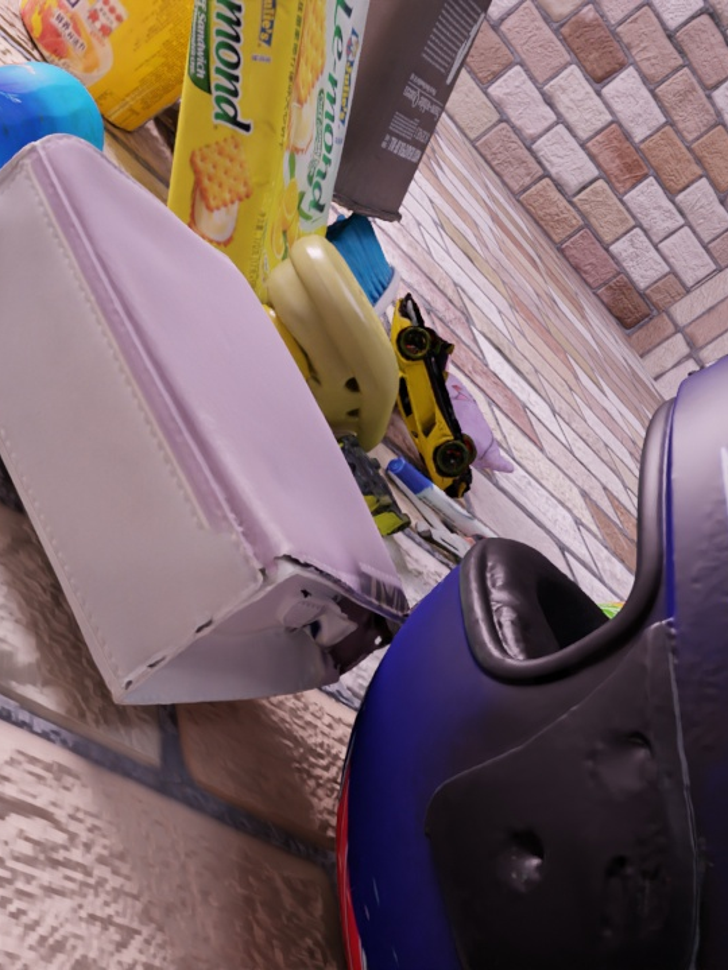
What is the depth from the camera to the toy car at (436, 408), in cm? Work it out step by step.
Edges: (406, 293), (452, 498)
True span parallel to the image plane ≈ 15.3 cm
Span in the image = √((452 − 406)² + (498 − 293)²) = 210 px
Focal length ≈ 1240 px
Distance = focal length × true span ÷ span in the image = 1240 × 15.3 ÷ 210 = 90.3 cm
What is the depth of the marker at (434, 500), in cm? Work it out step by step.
Edges: (390, 460), (483, 537)
True span parallel to the image plane ≈ 8.6 cm
Span in the image = √((483 − 390)² + (537 − 460)²) = 121 px
Distance = focal length × true span ÷ span in the image = 1240 × 8.6 ÷ 121 = 88.1 cm
